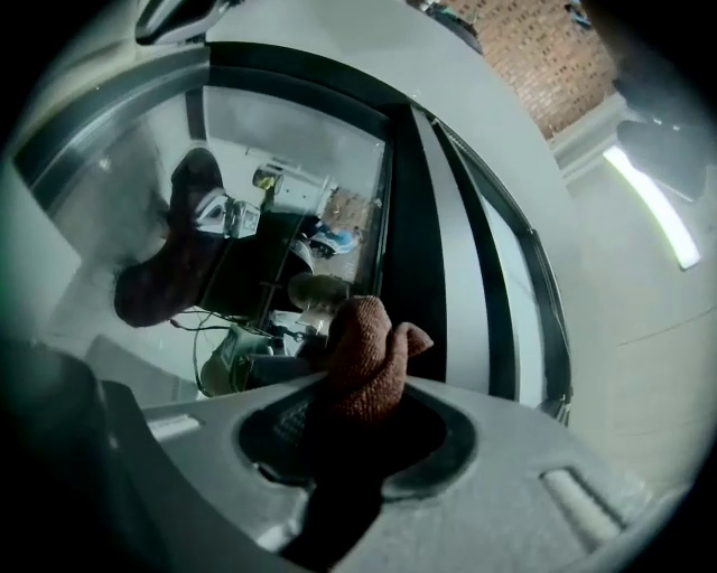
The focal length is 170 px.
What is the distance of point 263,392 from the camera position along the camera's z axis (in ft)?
0.219

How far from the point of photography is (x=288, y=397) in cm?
6.6

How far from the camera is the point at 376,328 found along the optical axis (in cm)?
9.0

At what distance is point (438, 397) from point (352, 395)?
1.56 inches

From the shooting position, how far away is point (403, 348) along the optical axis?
0.292 ft

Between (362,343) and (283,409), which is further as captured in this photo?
(362,343)

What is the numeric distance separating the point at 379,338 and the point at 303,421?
0.185ft

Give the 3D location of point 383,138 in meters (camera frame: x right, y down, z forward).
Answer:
(0.082, -0.509, 0.471)

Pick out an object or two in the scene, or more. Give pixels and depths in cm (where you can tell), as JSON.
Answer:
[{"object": "clear window glass", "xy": [281, 169]}, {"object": "crumpled red-brown cloth", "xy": [364, 353], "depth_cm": 8.1}]

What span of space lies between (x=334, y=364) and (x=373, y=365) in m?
0.021

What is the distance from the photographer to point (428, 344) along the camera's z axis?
0.327 ft

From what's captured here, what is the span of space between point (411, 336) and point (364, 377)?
0.041 m

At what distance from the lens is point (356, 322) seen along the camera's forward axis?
9.1 centimetres

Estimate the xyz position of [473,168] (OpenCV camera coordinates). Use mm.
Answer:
(404, -419, 465)

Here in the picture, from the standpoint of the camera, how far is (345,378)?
0.077 metres

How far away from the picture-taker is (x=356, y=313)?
0.094 metres
